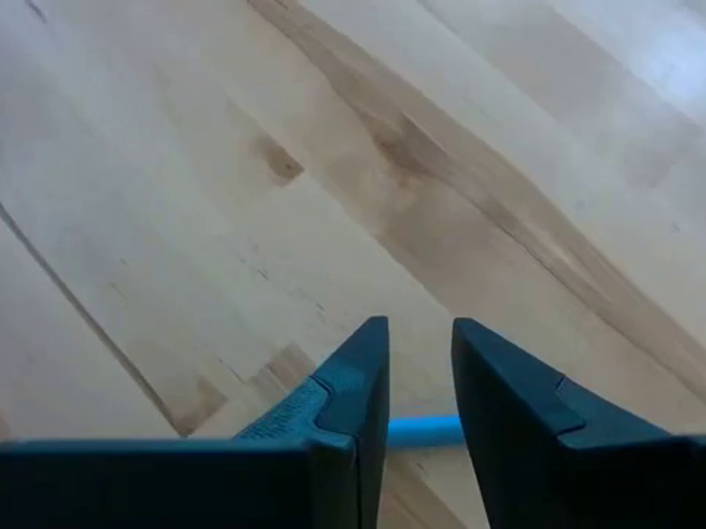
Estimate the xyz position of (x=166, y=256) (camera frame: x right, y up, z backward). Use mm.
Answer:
(-62, 3, -167)

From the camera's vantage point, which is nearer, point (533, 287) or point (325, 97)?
point (533, 287)

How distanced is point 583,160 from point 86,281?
0.600ft

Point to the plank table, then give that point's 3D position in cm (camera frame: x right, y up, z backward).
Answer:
(212, 177), at (-5.0, 3.1, -17.6)

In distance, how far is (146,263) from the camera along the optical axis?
16.6 centimetres

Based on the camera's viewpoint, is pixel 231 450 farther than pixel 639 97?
No

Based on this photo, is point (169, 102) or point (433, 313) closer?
point (433, 313)

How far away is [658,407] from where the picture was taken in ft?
0.496

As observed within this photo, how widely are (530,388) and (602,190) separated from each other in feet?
0.439

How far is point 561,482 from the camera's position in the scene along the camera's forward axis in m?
0.057

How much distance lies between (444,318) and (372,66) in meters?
0.105

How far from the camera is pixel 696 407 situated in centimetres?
15.1

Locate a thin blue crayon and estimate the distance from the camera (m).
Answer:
(425,428), 0.147 m

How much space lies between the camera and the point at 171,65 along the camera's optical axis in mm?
191

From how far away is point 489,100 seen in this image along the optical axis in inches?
7.37

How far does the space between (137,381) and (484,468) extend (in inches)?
4.49

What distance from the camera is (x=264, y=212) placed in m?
0.172

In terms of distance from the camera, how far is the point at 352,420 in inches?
2.45

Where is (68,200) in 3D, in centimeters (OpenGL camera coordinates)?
(-9.8, 2.2, -17.3)
